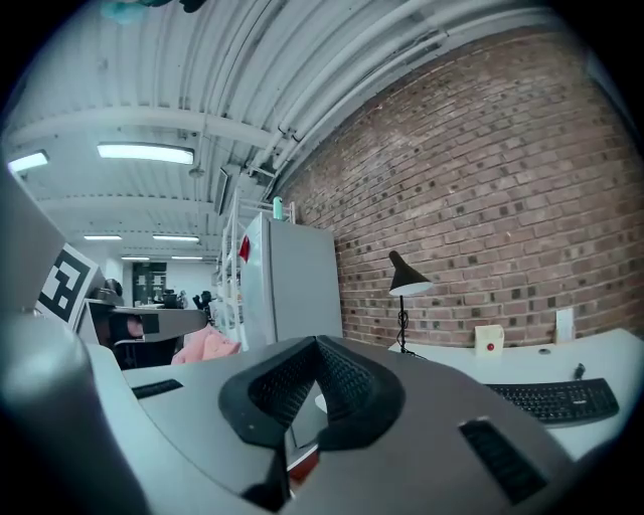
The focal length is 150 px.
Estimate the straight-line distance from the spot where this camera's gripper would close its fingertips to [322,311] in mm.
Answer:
870

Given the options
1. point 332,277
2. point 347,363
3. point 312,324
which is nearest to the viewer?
point 347,363

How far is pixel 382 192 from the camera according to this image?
897 mm

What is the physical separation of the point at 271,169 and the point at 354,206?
1346mm

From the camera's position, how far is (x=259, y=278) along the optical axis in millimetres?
723

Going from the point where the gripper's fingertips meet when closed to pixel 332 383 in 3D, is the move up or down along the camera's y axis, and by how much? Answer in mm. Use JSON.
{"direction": "down", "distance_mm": 25}

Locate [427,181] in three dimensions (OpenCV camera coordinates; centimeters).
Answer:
(59.8, -46.1, 69.3)

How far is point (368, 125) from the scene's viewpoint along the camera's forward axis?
3.092 feet

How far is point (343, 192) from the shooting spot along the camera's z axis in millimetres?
1138

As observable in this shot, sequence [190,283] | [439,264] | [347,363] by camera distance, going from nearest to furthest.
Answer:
[347,363] → [439,264] → [190,283]

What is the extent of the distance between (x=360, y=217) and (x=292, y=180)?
1185mm

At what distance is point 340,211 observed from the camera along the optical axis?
1160mm

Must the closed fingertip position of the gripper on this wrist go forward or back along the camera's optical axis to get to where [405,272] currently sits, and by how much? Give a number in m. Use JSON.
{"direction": "forward", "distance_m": 0.392}

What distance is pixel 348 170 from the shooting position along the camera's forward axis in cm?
110.1

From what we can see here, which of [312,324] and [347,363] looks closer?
[347,363]

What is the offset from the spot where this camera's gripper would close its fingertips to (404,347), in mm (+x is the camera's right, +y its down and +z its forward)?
(390, 330, 491)

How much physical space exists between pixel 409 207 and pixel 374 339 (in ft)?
2.756

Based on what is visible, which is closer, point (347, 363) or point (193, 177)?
point (347, 363)

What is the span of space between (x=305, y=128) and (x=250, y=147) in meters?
0.951

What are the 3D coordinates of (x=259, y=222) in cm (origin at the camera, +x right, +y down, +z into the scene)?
(-32.0, -21.5, 75.6)

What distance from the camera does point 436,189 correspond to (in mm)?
661

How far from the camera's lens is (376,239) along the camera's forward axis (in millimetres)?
934

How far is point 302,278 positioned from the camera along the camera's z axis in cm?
87.3

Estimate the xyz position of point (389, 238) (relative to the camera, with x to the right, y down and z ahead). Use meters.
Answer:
(0.422, -0.150, 0.870)

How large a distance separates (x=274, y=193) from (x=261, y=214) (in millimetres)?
1616

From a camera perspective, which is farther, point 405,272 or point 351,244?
point 351,244

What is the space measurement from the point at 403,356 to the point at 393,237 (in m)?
0.895
